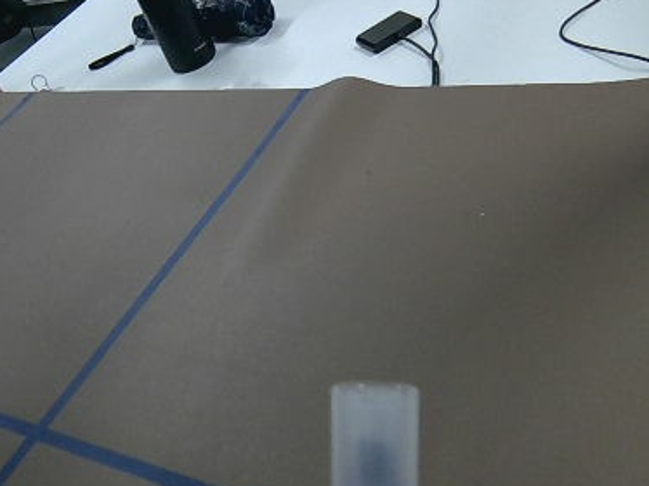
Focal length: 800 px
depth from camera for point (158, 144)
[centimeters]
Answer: That's 76.9 cm.
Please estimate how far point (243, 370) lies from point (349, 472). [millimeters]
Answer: Looks like 374 mm.
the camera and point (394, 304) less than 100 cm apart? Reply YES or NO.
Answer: YES
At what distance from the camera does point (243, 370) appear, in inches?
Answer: Around 20.2 in.
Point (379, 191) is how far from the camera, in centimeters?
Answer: I'd estimate 60.7 cm.
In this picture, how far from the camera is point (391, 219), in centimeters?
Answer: It's about 57.8 cm away.
